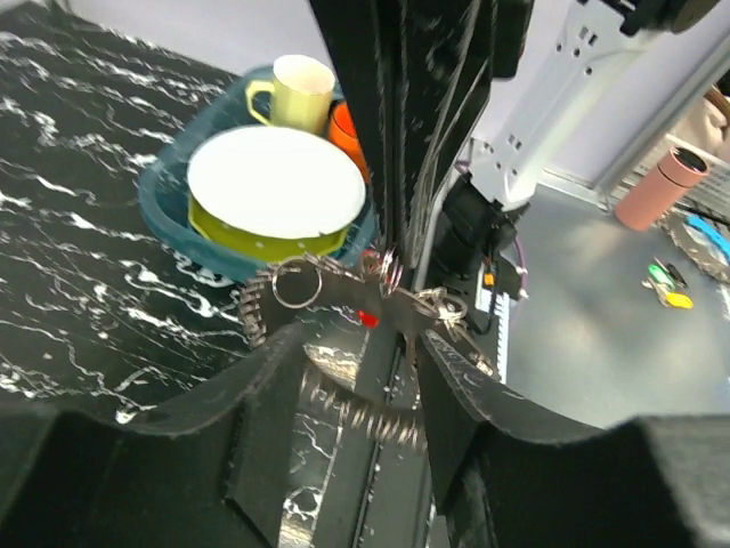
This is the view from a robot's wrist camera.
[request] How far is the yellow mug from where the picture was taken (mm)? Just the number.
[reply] 571
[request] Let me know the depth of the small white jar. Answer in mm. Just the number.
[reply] Not in frame
